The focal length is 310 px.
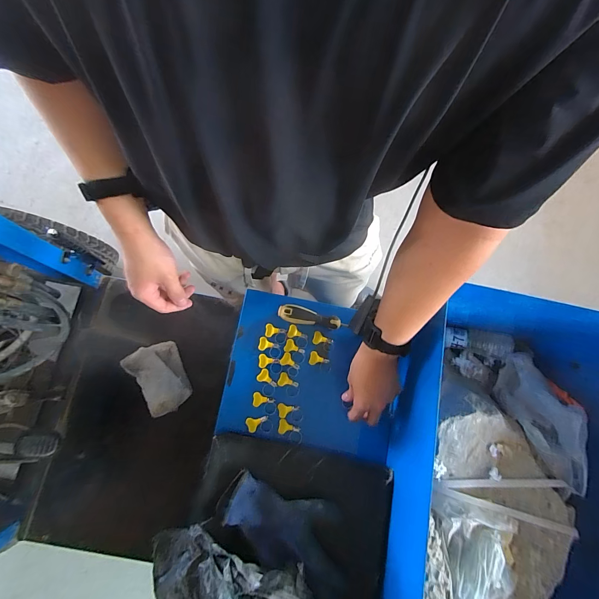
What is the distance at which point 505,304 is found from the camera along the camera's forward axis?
67.1 centimetres

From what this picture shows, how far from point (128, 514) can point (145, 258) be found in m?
0.741

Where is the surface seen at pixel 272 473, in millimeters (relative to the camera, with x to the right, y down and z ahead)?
(-43, 275, 491)

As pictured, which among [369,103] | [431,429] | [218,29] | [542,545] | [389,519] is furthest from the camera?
[542,545]

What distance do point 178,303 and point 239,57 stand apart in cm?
35.5

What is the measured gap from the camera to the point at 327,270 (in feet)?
1.996

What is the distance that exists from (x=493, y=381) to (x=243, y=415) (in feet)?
1.860

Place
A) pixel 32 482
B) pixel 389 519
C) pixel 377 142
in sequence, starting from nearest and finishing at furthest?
pixel 377 142 → pixel 389 519 → pixel 32 482

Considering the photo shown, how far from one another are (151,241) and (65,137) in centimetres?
14.2

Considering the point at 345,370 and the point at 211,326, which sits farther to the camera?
the point at 211,326

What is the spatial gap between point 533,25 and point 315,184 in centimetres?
17.2

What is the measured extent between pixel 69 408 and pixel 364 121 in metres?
0.985

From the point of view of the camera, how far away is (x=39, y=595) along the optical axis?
3.790ft

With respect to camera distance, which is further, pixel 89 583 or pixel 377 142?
pixel 89 583

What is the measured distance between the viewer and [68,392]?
33.35 inches

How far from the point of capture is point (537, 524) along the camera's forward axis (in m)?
0.549

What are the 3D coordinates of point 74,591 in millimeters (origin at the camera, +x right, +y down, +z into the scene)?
(-877, 1136, 1206)

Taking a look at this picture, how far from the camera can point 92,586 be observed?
1.244 metres

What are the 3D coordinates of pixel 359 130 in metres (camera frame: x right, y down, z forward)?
(0.044, -0.123, 0.226)

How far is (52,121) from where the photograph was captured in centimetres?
34.8

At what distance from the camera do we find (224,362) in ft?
3.034

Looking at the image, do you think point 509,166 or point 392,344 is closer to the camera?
point 509,166

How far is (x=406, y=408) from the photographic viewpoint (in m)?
0.496
